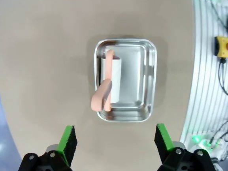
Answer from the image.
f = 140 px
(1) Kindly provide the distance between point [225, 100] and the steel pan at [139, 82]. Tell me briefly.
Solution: Measured in 3D, the distance from point [225, 100] to the steel pan at [139, 82] is 48.8cm.
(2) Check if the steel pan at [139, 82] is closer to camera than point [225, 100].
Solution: yep
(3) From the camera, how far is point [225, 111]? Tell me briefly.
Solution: From the lens, point [225, 111] is about 53.6cm away.
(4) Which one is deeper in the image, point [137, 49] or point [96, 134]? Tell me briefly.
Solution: Looking at point [96, 134] and point [137, 49], the one further back is point [96, 134].
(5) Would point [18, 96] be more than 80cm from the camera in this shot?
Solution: nope
